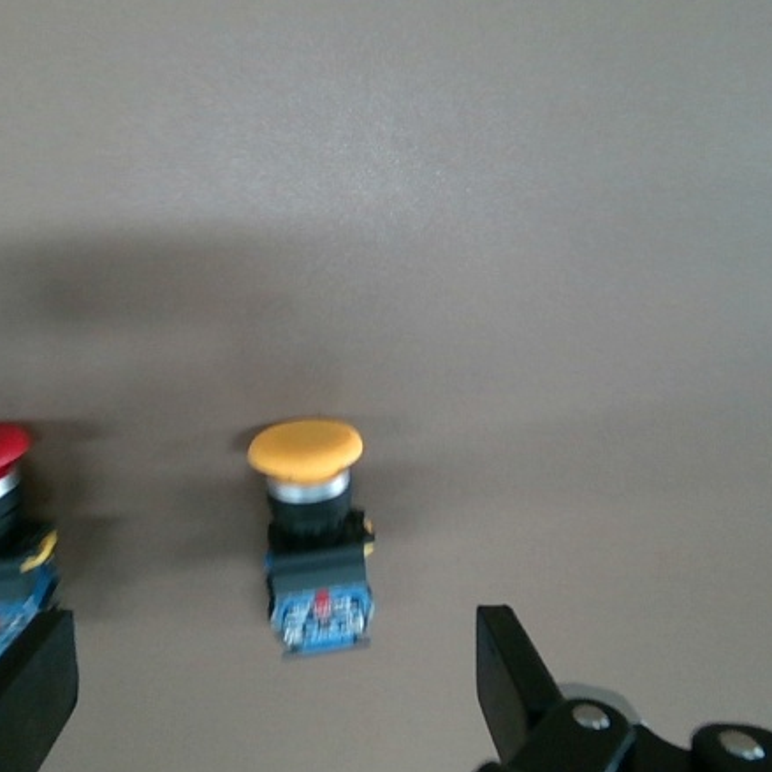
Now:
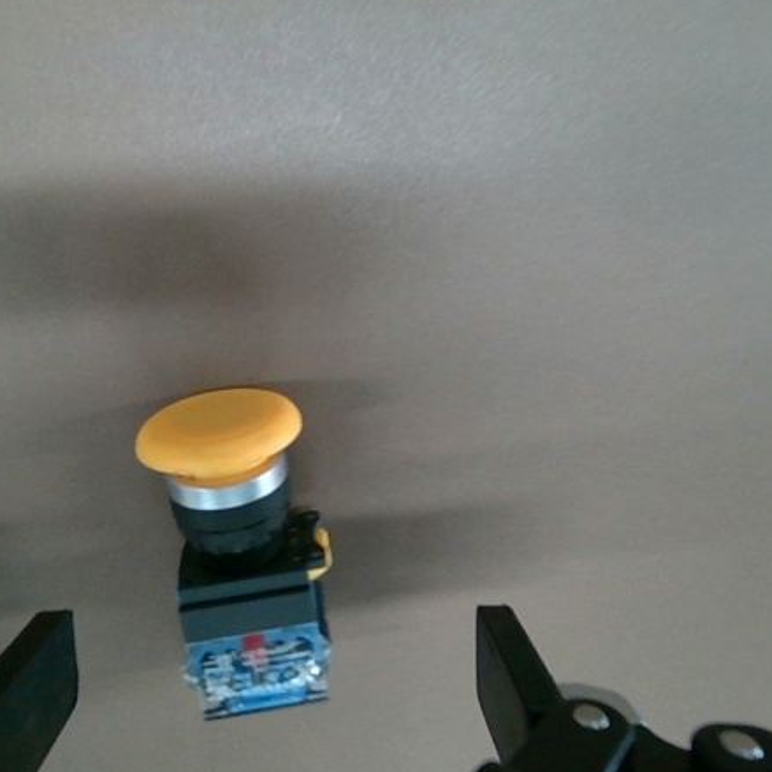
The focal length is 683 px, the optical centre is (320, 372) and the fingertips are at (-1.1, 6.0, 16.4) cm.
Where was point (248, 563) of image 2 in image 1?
[322, 541]
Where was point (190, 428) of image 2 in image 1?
[284, 444]
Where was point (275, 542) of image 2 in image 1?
[340, 528]
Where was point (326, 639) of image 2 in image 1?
[370, 599]
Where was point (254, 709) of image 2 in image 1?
[316, 653]
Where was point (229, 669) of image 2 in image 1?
[303, 619]
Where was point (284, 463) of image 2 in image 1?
[348, 472]
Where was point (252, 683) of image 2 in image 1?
[318, 632]
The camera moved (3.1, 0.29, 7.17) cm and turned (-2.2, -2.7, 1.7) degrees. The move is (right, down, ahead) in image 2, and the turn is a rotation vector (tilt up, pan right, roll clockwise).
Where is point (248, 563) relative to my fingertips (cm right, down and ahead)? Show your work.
Match in image 1: (322, 541)
Lens distortion: small
Corrected for the turn = (322, 541) rotated by (2.2, 2.7, -1.7) degrees = (359, 513)
Shift in x = 359 - 248 = 111 px
Pixels from centre = 359 - 320 = 39 px
Depth = (focal length × move right - pixels from centre × move ahead) / shift = (683 × 3.1 - 39 × 7.17) / 111 = (2117.3 - 279.63) / 111 = 1837.67 / 111 = 16.6 cm
Right of the camera = (x - centre x) × depth / focal length = (248 - 320) × 16.6 / 683 = -1.7 cm
Down from the camera = (y - centre y) × depth / focal length = (563 - 372) × 16.6 / 683 = 4.6 cm
From the fingertips = (right, down, depth) - fingertips = (-1.7, 4.6, 16.6) - (-1.1, 6.0, 16.4) = (-0.6, -1.4, 0.2) cm
Would the fingertips close on that exact spot? maybe
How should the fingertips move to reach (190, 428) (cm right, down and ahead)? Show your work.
Match in image 1: (284, 444)
Lens distortion: small
Corrected for the turn = (284, 444) rotated by (2.2, 2.7, -1.7) degrees = (318, 418)
Shift in x = 318 - 190 = 128 px
Pixels from centre = 318 - 320 = -2 px
Depth = (focal length × move right - pixels from centre × move ahead) / shift = (683 × 3.1 - (-2) × 7.17) / 128 = (2117.3 - (-14.34)) / 128 = 2131.64 / 128 = 16.7 cm
Right of the camera = (x - centre x) × depth / focal length = (190 - 320) × 16.7 / 683 = -3.2 cm
Down from the camera = (y - centre y) × depth / focal length = (428 - 372) × 16.7 / 683 = 1.4 cm
From the fingertips = (right, down, depth) - fingertips = (-3.2, 1.4, 16.7) - (-1.1, 6.0, 16.4) = (-2.1, -4.6, 0.3) cm
Would the fingertips close on that exact spot? no
